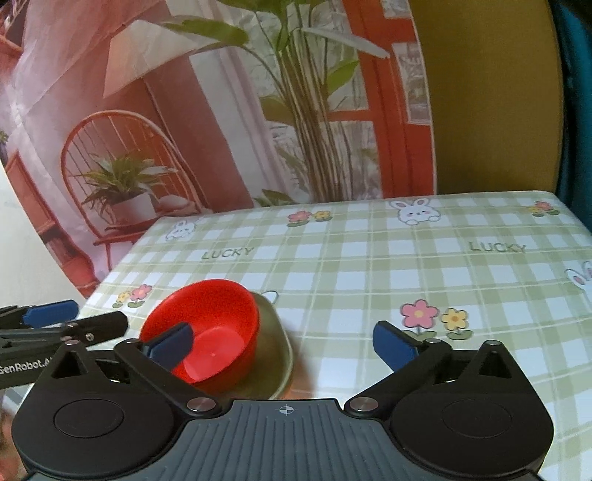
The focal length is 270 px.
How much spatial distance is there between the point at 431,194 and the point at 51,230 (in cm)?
111.1

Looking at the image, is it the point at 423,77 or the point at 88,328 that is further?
the point at 423,77

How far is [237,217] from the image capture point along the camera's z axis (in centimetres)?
54.7

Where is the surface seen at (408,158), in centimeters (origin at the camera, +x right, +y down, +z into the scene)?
(22.7, -18.4, 43.9)

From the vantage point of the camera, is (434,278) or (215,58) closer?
(434,278)

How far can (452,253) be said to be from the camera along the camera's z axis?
1.029ft

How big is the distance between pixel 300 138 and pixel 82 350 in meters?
0.484

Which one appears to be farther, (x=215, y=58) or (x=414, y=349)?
(x=215, y=58)

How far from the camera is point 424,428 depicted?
4.5 centimetres

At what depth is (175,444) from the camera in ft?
0.142

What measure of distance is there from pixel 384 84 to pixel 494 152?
24.8cm

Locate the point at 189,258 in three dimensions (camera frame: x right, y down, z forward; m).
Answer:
(-0.162, -0.004, 0.467)

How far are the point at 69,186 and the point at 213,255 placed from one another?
0.557 m

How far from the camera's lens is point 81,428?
39 mm

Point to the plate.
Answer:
(276, 352)

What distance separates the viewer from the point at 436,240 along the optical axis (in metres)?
0.341

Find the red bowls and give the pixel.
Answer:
(218, 315)

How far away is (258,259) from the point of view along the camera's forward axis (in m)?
0.413

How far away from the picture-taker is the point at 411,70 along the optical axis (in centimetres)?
33.5
